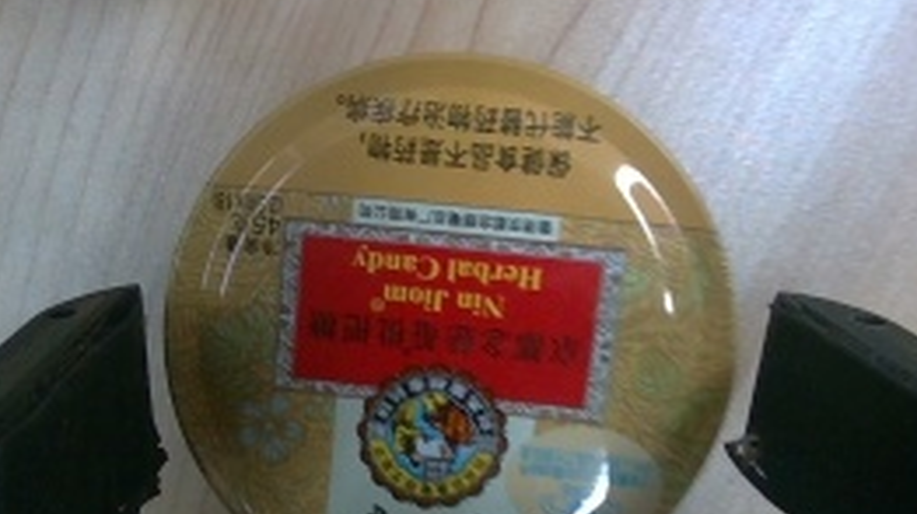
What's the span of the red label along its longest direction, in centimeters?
3.6
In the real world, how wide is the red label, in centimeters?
1.5
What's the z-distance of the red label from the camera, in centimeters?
9.4
